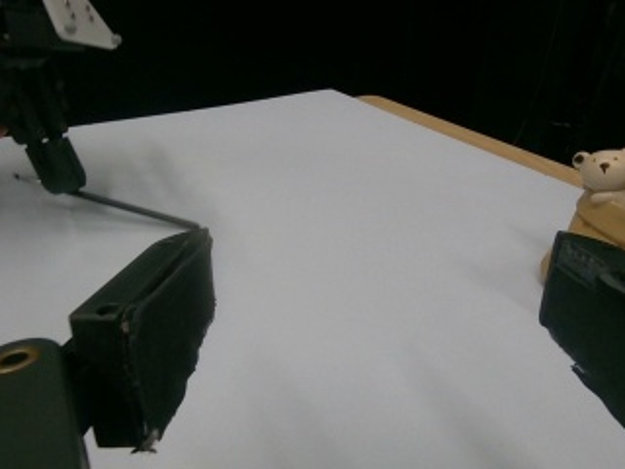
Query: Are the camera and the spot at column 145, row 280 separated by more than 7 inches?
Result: no
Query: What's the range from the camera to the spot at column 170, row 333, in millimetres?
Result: Roughly 76 millimetres.
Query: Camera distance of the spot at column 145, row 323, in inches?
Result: Looks like 2.6 inches.
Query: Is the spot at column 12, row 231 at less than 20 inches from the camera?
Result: yes
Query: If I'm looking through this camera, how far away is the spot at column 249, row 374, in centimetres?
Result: The camera is 23.0 centimetres from the spot at column 249, row 374.
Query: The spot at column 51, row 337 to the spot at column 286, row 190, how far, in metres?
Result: Straight line: 0.225 metres.
